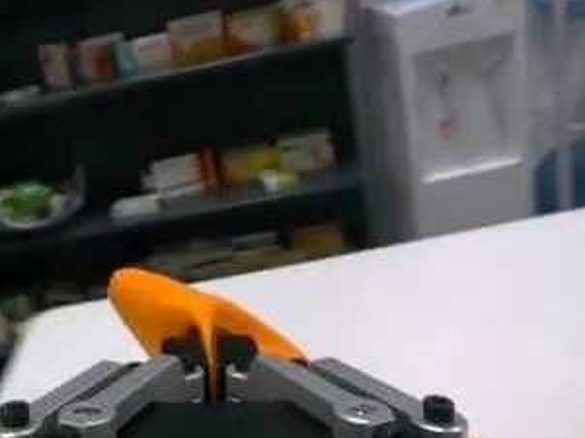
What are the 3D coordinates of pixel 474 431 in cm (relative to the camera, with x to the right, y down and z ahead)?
(11.3, 13.5, 44.1)

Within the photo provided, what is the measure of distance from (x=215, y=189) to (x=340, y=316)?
1.321 m

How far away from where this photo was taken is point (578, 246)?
0.627 metres

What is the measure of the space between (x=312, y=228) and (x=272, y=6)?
0.673 meters

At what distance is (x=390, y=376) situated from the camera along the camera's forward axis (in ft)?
1.630

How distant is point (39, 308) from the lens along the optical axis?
1.949 meters

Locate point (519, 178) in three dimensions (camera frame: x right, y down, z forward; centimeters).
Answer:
(55.3, -10.5, 171.9)

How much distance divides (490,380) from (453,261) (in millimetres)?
168

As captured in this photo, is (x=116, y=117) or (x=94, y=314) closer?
(x=94, y=314)

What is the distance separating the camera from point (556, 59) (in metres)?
1.694

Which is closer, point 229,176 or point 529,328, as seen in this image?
point 529,328

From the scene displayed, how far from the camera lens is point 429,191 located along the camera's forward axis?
1.697 meters

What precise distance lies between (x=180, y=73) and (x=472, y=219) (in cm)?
83.3

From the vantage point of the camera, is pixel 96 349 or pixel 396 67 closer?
pixel 96 349

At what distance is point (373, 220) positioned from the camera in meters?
2.015

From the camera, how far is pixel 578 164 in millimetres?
1894

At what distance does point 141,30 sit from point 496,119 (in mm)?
987

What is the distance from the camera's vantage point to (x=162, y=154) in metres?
1.932

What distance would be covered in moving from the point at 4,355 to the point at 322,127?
1.184m

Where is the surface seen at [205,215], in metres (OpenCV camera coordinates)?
(-0.240, -0.011, 1.725)

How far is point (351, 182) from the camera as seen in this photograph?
1.767 meters

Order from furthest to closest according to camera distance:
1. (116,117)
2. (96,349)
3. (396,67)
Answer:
(116,117) > (396,67) > (96,349)

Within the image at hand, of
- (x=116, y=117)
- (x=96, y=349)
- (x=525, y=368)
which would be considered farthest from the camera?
(x=116, y=117)
